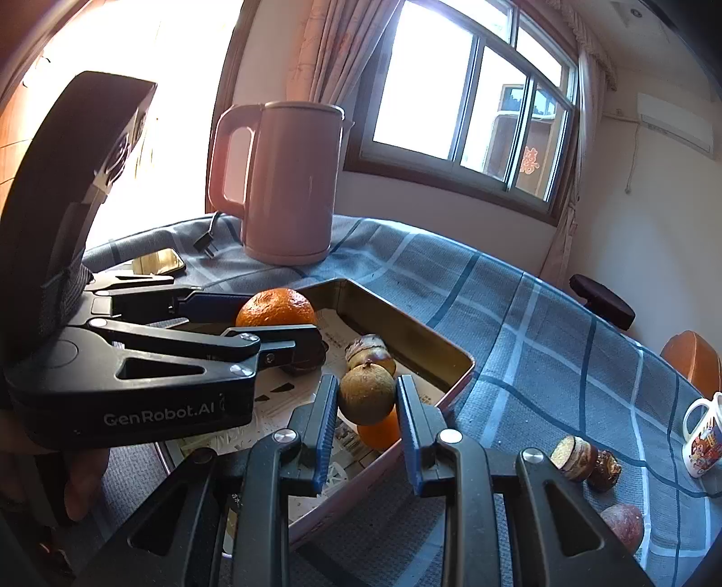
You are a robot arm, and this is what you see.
foreground pick, the spot at pixel <415, 145> vs the spot at pixel <562, 143>: The spot at pixel <415, 145>.
camera proximity the spot at pixel <524, 454> vs the spot at pixel <444, 223>: The spot at pixel <524, 454>.
far object the spot at pixel <262, 360> vs the spot at pixel <448, 455>: The spot at pixel <262, 360>.
the spot at pixel <312, 202> depth (from camera): 355 millimeters.
